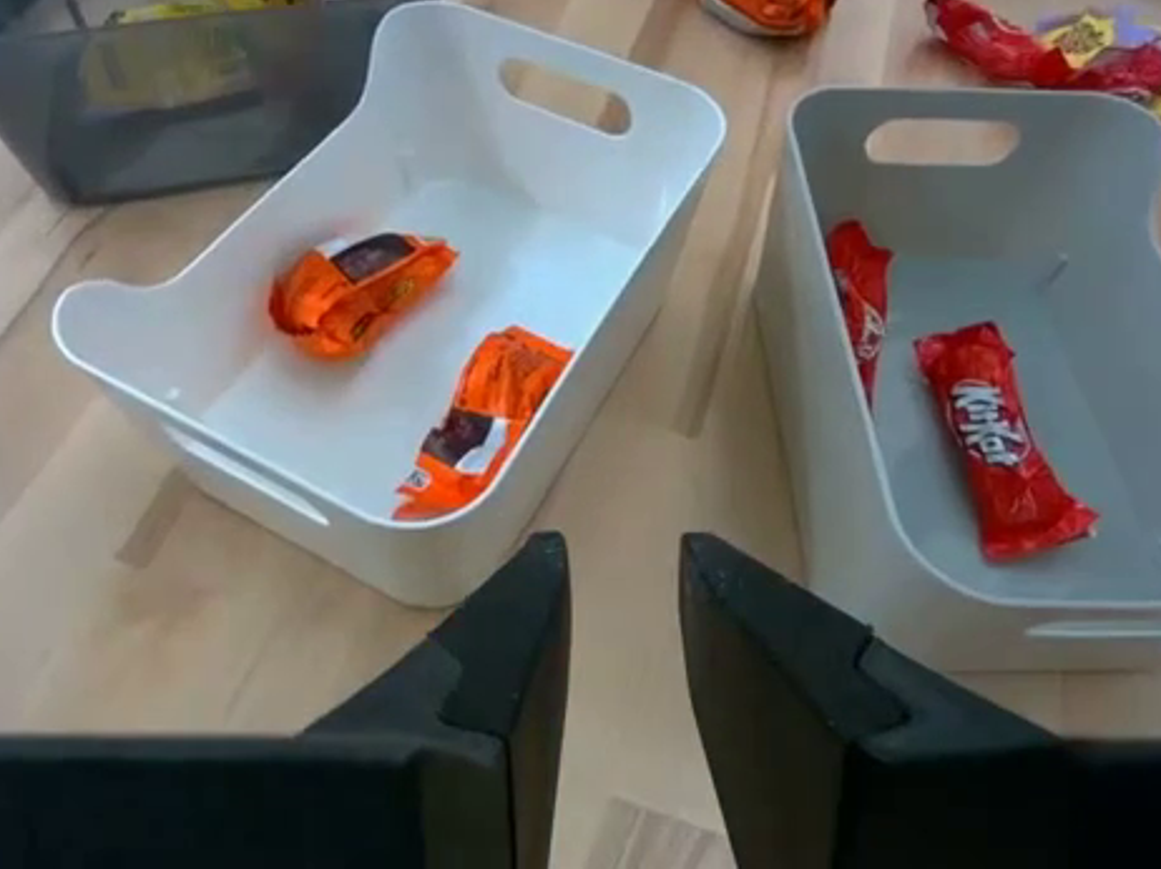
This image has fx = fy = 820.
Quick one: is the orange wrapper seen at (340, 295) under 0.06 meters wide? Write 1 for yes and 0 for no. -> 1
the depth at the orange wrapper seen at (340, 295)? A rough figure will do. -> About 29 centimeters from the camera.
